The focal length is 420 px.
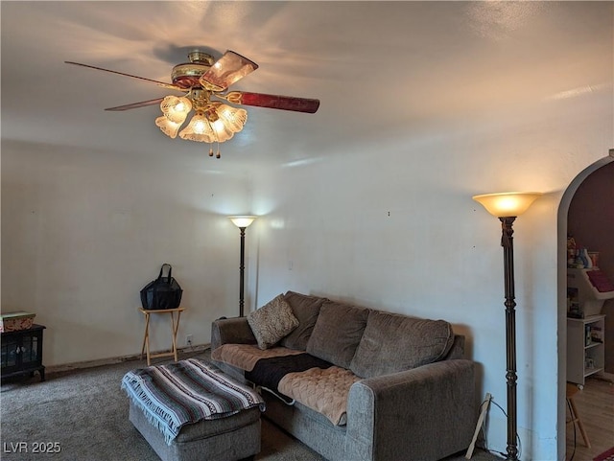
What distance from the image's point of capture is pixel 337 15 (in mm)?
1665

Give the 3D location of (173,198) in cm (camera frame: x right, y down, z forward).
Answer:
(-163, -38, 513)

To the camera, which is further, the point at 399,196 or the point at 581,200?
the point at 581,200

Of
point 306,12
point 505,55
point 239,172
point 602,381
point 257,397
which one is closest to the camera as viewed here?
point 306,12

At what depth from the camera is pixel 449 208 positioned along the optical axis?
324cm

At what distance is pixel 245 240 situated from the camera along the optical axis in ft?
18.5

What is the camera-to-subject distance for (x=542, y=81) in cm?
234

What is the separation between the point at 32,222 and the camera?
14.0ft

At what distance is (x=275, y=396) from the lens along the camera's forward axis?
10.2 feet

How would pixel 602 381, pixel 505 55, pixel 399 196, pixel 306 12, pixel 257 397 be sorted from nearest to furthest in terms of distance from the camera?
pixel 306 12 < pixel 505 55 < pixel 257 397 < pixel 399 196 < pixel 602 381

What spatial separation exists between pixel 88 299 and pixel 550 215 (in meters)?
4.40

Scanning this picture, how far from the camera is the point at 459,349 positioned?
2895 millimetres

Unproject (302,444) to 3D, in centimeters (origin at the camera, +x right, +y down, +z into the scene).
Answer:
(-3, 147, 290)

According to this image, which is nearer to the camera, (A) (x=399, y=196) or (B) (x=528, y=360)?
(B) (x=528, y=360)

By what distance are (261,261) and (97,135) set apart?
8.15 ft

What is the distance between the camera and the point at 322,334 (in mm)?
3551

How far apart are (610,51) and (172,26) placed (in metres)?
1.99

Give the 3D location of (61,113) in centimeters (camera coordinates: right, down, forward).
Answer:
(-177, -85, 305)

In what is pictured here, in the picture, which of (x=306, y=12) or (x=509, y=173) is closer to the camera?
(x=306, y=12)

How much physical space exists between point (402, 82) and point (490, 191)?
1124 mm

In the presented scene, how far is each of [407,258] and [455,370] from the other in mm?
1065

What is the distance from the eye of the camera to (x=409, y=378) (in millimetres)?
2521

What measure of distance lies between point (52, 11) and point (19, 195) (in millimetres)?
3171
